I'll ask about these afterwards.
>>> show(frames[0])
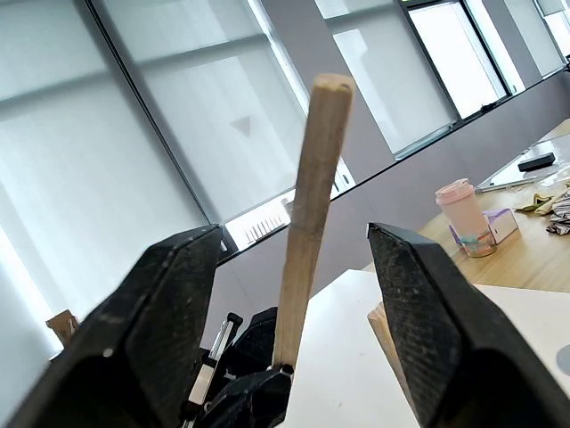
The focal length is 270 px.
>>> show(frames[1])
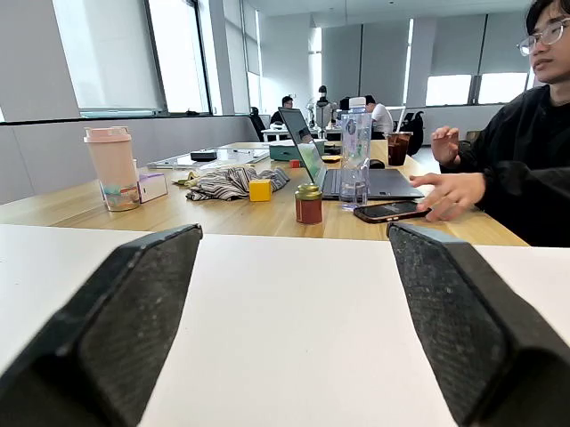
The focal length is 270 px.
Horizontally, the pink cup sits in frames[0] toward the right.
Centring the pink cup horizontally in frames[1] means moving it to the right.
